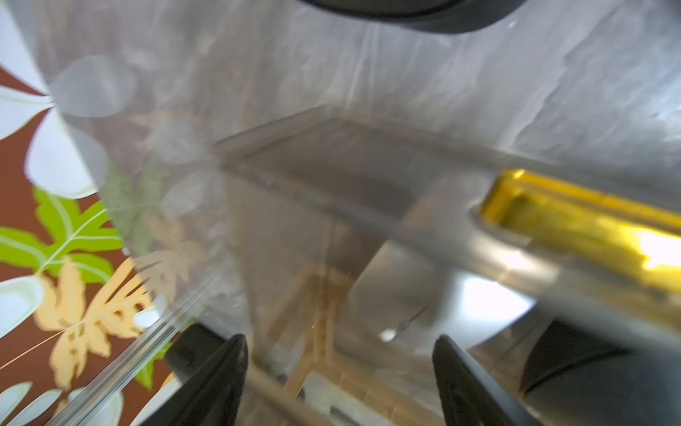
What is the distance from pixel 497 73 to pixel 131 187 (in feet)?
1.11

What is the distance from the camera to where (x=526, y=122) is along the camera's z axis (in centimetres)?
9.8

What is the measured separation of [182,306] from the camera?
0.41 meters

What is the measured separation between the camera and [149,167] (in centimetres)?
22.9

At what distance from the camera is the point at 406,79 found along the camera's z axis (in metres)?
0.11

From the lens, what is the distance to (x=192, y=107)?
0.17m

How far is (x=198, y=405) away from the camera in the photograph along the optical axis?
0.211ft

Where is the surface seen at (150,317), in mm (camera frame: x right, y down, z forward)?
(-409, 213, 518)

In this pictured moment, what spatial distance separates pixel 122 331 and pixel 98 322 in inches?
2.69

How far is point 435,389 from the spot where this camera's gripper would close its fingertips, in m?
0.18

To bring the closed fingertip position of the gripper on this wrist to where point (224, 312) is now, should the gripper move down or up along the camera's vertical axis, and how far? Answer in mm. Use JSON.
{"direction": "down", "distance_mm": 86}

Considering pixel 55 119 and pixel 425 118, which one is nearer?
pixel 425 118

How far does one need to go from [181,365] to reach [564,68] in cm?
51.0

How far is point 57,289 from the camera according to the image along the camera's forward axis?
0.33 meters

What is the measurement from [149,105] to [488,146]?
9.17 inches

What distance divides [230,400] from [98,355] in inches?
22.39

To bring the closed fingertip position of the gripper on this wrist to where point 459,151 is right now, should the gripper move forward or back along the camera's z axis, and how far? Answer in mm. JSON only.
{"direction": "forward", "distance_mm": 19}

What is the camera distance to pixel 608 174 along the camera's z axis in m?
0.10

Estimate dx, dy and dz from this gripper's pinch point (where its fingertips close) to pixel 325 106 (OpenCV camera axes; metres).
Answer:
(-0.008, -0.104, 0.034)

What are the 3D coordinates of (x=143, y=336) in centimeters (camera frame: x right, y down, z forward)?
(-42.2, 25.0, 51.4)

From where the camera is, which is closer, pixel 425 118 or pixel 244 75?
pixel 425 118

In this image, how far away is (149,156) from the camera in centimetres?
22.0

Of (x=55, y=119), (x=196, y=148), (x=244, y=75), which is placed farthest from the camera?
(x=55, y=119)

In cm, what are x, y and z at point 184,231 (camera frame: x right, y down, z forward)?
(-17.4, 2.0, 26.8)

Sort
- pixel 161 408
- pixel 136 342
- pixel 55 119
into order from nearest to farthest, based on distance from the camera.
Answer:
pixel 161 408 → pixel 55 119 → pixel 136 342

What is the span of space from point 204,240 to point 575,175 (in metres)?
0.30
